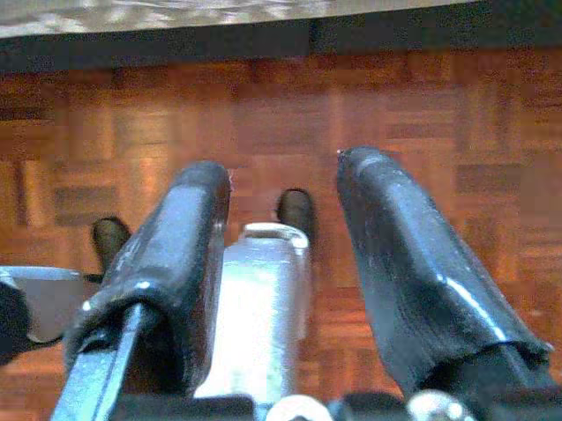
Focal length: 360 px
### Which is at a greater distance from the camera, point (128, 166) or point (216, 242)?
Point (128, 166)

### Has point (21, 220) got more than 30 cm of space between it and the camera?
Yep

### Please determine whether point (186, 390) is closer to the camera than point (466, 163).
Yep

### distance from camera to point (72, 17)?
43 cm

### Estimate the distance between the camera and point (376, 197).
7 cm

